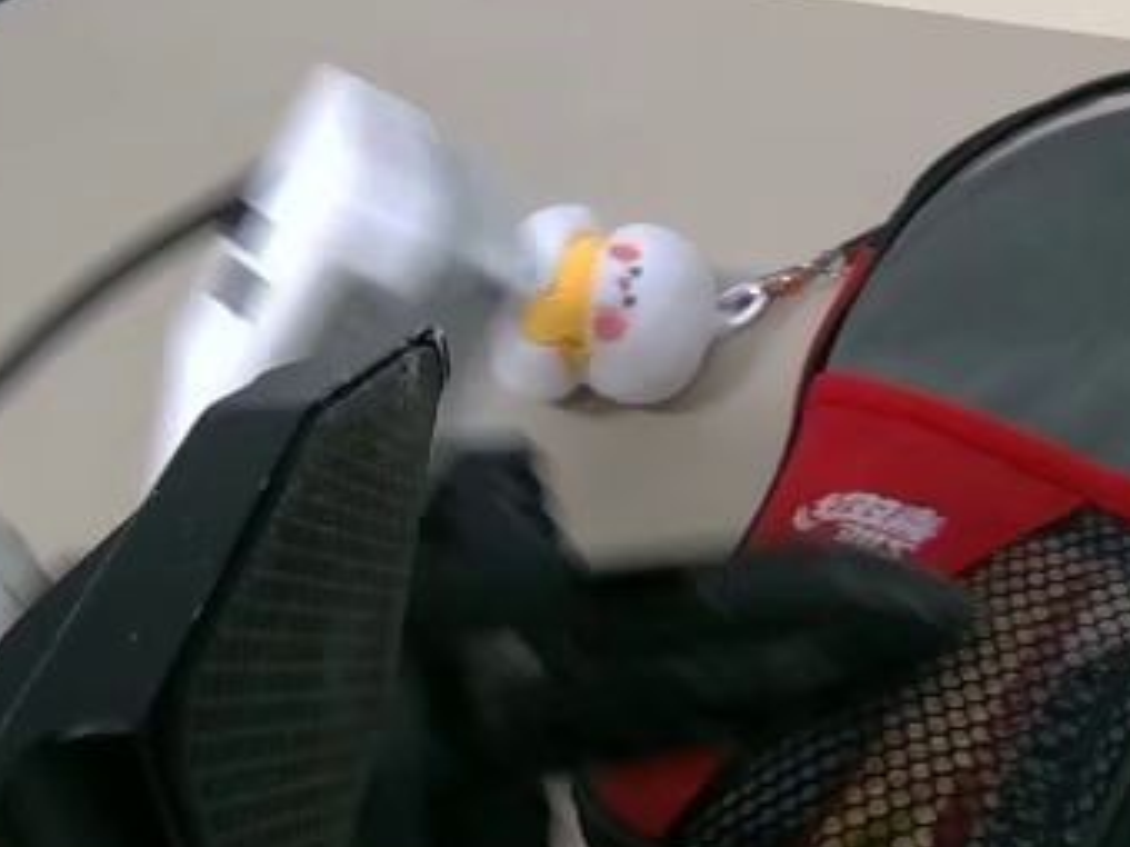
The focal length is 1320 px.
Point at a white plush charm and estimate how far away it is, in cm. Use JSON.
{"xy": [621, 318], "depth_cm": 36.1}
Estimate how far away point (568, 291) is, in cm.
36.1
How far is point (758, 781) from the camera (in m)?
0.251
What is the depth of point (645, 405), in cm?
37.9
